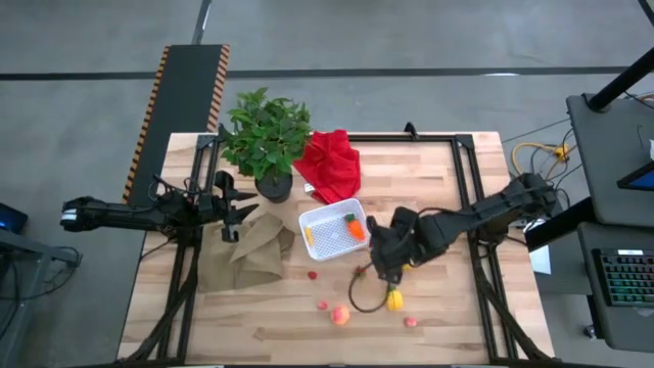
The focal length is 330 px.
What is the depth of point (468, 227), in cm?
61.9
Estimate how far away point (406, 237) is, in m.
0.657
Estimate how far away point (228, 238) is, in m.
0.787
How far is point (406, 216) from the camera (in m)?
0.799
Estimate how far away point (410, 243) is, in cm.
65.2
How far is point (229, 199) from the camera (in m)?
0.846
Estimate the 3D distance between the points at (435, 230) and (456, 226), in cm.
4.0
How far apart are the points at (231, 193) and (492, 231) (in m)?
0.703
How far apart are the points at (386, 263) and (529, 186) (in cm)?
34.0
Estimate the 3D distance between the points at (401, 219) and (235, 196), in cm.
41.8
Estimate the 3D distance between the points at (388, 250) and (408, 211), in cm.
18.7
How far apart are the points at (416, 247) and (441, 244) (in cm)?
5.9
